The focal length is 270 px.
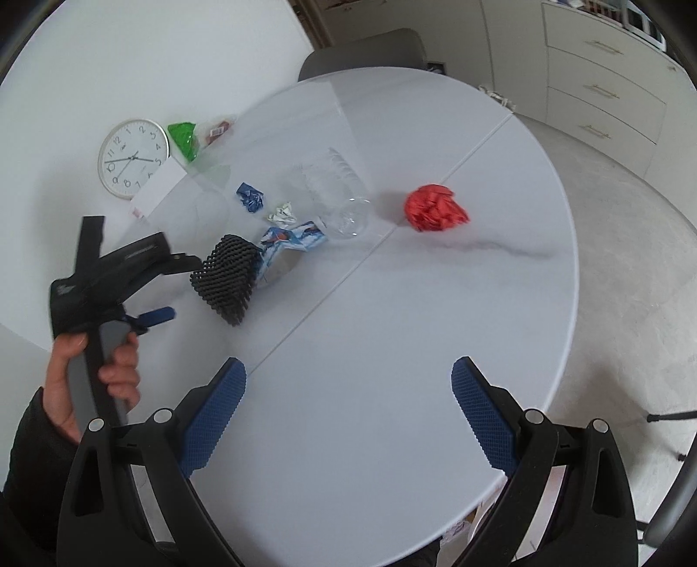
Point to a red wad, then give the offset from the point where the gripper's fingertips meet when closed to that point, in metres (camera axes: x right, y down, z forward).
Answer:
[435, 207], offset (0.087, -0.116, 0.121)

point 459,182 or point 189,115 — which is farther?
point 189,115

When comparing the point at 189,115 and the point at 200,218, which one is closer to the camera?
the point at 200,218

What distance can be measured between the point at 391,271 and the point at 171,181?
77.0 cm

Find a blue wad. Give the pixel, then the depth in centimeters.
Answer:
[250, 196], 39.6 centimeters

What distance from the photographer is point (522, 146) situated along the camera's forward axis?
0.285m

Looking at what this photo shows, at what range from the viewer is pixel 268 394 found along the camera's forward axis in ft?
0.830

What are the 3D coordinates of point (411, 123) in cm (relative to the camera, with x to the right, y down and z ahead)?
(10.8, -27.6, 38.3)

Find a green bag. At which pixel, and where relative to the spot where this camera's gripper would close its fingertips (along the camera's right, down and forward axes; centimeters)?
(183,139), offset (-52.5, -50.5, 51.2)

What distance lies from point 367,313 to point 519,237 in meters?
0.178

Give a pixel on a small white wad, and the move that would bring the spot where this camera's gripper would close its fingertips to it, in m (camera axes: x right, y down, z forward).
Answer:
[283,214], offset (-0.088, -0.136, 0.221)

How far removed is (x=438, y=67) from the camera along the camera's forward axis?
147.4 centimetres

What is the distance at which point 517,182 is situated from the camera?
0.862 feet

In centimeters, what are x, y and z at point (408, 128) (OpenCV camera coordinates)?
(10.0, -25.9, 37.8)

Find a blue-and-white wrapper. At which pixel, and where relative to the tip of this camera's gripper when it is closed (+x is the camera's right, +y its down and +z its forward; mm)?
[296,240], offset (-63, -93, 189)

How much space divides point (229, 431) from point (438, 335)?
242 mm

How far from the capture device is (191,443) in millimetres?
62

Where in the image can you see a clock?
[132,157]

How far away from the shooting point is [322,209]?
0.349 m

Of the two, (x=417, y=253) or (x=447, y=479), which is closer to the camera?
(x=447, y=479)

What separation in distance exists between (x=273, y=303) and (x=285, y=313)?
2.3 cm

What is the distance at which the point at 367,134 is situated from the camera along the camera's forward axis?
0.405 m

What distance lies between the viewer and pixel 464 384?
9.8 cm
